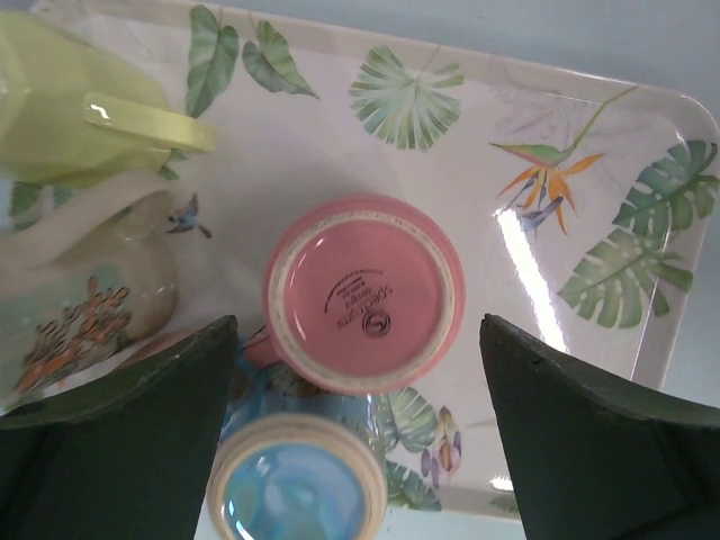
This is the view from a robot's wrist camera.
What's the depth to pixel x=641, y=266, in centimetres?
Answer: 30.1 cm
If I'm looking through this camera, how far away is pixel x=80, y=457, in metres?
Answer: 0.068 m
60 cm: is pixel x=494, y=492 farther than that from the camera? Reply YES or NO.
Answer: NO
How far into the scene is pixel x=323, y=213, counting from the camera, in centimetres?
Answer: 17.5 cm
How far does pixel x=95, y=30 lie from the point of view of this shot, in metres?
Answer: 0.274 m
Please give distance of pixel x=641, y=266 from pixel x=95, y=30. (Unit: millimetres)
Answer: 391 mm
